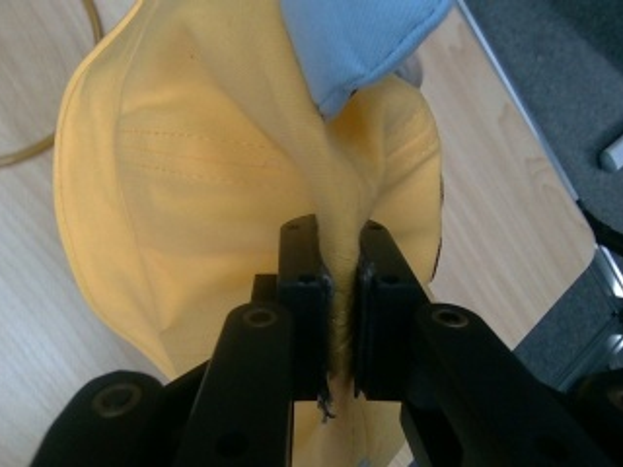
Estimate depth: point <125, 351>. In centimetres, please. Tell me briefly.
Measured from the camera, point <125, 351> is 26.6 cm away.
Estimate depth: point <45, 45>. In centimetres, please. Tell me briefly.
Measured from the camera, point <45, 45> is 25.6 cm away.
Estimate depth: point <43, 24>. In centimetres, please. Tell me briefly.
Measured from the camera, point <43, 24> is 25.6 cm away.
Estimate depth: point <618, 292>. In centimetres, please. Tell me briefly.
Measured from the camera, point <618, 292> is 132.4 cm away.
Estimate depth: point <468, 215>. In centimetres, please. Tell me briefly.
Measured from the camera, point <468, 215> is 36.5 cm away.
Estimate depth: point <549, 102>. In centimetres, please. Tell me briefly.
Measured from the camera, point <549, 102> is 125.3 cm away.
